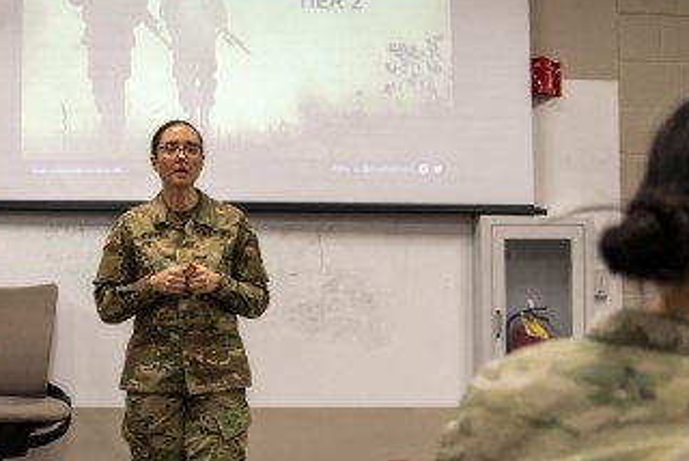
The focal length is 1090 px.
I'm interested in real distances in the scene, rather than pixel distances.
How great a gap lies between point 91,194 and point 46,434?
843mm

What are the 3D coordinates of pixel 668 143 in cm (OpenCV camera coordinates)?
(24, -6, 83)

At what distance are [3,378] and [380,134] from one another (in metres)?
1.56

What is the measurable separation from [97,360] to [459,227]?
4.55 feet

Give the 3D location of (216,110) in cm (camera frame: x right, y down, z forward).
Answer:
(-45, -42, 385)

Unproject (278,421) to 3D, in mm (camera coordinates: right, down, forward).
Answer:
(-234, 679, 3836)

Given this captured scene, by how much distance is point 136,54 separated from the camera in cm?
383

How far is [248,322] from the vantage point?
385cm

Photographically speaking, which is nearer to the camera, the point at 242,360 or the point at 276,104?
the point at 242,360

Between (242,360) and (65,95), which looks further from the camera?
(65,95)

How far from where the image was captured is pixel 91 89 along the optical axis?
12.4 feet

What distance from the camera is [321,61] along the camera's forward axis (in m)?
3.92

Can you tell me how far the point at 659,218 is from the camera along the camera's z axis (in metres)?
0.77

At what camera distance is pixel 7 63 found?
12.3 feet

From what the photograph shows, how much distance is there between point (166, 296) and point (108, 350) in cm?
90

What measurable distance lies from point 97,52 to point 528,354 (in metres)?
3.22

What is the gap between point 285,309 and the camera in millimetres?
3865

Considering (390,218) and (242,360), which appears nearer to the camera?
(242,360)

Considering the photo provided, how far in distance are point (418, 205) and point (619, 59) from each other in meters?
0.99

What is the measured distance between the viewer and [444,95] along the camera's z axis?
3985 millimetres

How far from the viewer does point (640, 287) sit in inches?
32.1
